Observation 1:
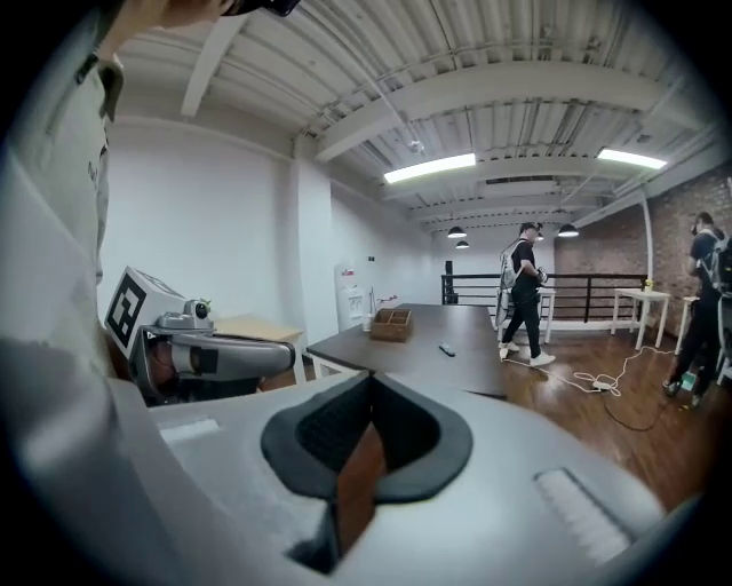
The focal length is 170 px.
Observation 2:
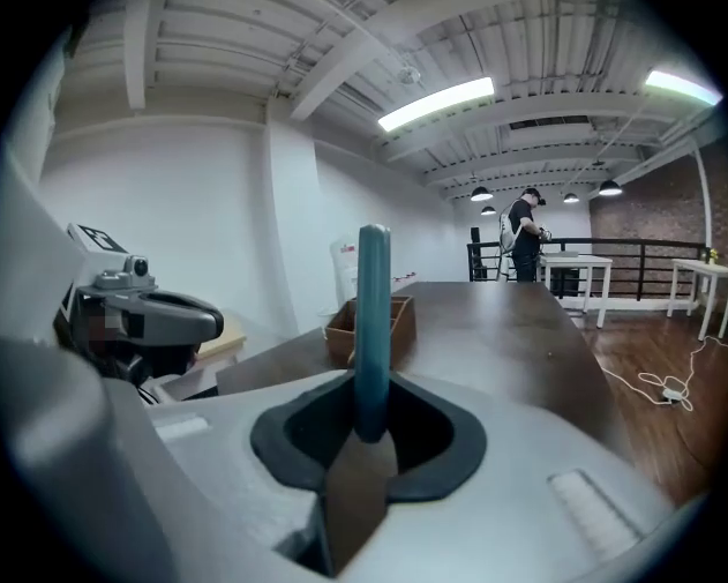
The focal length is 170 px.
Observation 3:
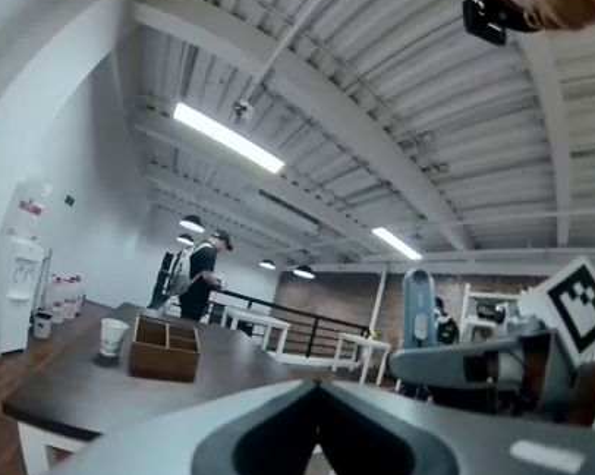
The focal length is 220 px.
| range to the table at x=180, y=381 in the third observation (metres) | 0.46 |
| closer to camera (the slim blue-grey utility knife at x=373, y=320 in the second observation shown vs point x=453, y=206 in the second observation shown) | slim blue-grey utility knife at x=373, y=320 in the second observation shown |
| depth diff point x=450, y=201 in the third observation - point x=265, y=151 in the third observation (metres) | 0.59 |
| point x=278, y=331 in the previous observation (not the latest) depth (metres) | 1.69 |
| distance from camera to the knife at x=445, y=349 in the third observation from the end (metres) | 0.67 |
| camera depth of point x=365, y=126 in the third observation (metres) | 2.00 |
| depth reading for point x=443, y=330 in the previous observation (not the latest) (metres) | 0.47 |
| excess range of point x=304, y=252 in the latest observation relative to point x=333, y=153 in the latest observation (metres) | 2.77 |
